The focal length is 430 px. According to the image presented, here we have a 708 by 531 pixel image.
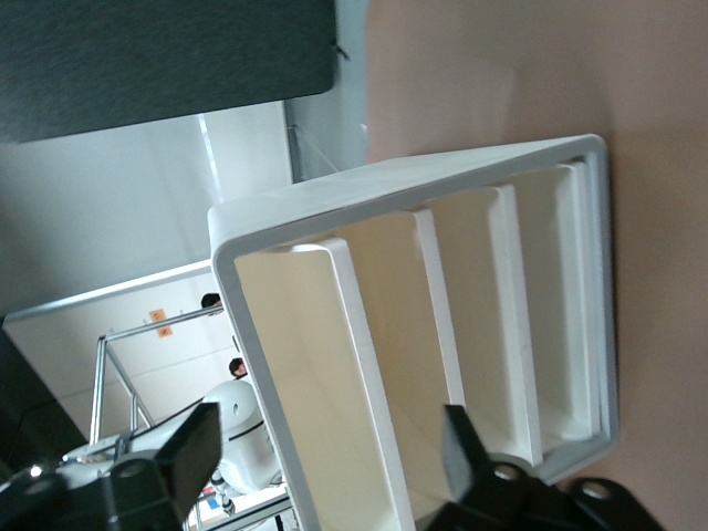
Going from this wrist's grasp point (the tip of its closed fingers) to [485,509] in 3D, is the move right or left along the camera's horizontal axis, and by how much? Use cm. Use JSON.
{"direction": "right", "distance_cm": 3.8}

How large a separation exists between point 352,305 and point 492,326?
0.145m

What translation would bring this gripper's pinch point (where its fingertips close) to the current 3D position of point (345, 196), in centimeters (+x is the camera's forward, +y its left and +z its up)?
(13.8, -0.2, 11.4)

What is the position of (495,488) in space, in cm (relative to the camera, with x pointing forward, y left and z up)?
(10.2, -3.3, -5.2)

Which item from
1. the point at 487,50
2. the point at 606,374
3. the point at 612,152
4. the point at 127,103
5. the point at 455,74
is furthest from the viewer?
the point at 127,103

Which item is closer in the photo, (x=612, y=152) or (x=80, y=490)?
(x=80, y=490)

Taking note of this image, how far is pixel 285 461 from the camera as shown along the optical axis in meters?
0.278

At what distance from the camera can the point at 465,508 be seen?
0.089 m

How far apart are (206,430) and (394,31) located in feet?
1.877

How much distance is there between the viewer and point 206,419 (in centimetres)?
14.3

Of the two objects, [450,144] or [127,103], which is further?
[127,103]

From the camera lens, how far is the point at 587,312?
14.01 inches

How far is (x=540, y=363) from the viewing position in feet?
1.268

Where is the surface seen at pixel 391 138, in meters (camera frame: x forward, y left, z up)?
(0.659, -0.052, 0.202)

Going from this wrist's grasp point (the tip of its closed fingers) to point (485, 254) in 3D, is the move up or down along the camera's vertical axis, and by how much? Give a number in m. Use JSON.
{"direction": "up", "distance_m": 0.074}

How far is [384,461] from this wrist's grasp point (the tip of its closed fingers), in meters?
0.147

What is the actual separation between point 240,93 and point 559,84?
8.271 feet

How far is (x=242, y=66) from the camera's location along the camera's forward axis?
245.0 cm

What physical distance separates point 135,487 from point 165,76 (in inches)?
105.65

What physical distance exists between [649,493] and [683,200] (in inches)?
10.32

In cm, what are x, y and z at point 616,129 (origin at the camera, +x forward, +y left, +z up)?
(31.2, -19.0, 10.3)

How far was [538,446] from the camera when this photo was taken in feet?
1.204

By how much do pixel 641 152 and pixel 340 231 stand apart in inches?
8.69

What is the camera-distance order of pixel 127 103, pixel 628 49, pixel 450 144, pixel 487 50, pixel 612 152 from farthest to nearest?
pixel 127 103
pixel 450 144
pixel 487 50
pixel 612 152
pixel 628 49

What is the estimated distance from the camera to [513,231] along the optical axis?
31.4cm

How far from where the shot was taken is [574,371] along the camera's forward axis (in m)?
0.385
